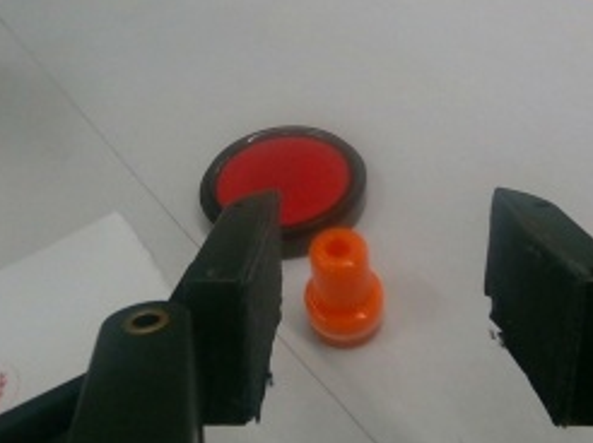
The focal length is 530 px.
viewer distance to the small orange stamp (metres): 0.16
